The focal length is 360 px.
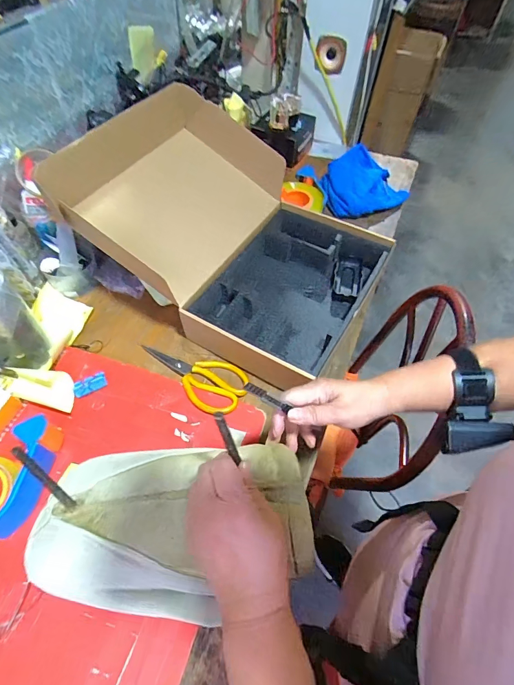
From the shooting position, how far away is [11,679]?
1.296 feet

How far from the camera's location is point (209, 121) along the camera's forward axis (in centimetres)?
72.2

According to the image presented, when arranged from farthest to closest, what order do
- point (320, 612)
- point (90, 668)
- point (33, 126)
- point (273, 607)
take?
1. point (320, 612)
2. point (33, 126)
3. point (90, 668)
4. point (273, 607)

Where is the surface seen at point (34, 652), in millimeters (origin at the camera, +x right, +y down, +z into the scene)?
(-253, 352, 410)

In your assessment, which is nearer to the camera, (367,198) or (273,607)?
(273,607)

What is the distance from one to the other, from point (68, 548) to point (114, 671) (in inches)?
7.88

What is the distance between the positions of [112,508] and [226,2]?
2.069 m

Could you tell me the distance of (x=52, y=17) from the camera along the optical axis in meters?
0.647

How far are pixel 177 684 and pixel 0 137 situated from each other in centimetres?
86.0

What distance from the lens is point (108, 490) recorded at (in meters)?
0.361

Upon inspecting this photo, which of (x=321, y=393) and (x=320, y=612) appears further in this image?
(x=320, y=612)

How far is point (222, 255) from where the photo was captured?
72.1 centimetres

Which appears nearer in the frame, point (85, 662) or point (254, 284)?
point (85, 662)

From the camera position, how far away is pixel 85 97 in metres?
0.763

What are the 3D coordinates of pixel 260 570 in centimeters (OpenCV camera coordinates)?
(0.3, 16.3, 25.8)

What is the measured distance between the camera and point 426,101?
2.119 meters

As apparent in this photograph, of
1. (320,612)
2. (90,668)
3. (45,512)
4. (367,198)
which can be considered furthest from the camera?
(320,612)

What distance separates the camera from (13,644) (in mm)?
412

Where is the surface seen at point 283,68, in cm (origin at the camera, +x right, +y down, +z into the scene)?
(7.2, -74.1, 98.0)

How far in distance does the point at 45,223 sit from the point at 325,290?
1.810 feet

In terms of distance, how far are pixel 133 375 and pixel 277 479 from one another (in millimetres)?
370

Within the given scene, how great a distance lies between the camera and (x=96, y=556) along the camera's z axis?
32.5cm

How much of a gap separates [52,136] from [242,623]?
33.99 inches
